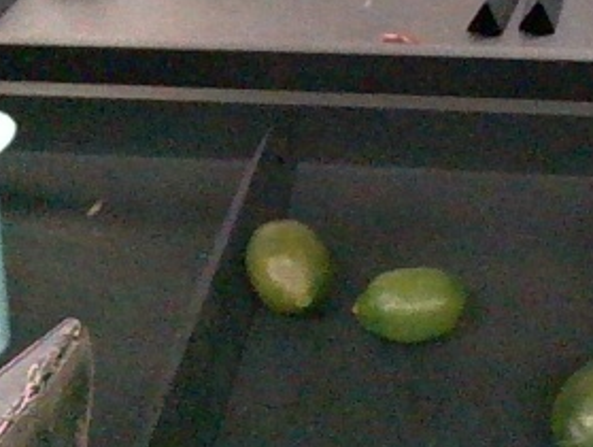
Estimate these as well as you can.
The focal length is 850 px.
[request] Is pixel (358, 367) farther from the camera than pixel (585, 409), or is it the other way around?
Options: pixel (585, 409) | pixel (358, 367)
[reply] pixel (358, 367)
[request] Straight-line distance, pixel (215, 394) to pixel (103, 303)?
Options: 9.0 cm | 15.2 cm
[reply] 15.2 cm
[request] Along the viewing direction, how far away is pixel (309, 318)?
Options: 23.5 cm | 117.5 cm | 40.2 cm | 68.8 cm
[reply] 68.8 cm
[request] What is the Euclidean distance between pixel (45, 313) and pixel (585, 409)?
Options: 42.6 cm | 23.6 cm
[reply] 42.6 cm
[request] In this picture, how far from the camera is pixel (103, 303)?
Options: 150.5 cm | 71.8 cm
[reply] 71.8 cm
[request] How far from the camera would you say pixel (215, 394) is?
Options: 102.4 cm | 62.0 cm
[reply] 62.0 cm
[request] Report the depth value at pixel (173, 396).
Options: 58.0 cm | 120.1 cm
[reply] 58.0 cm
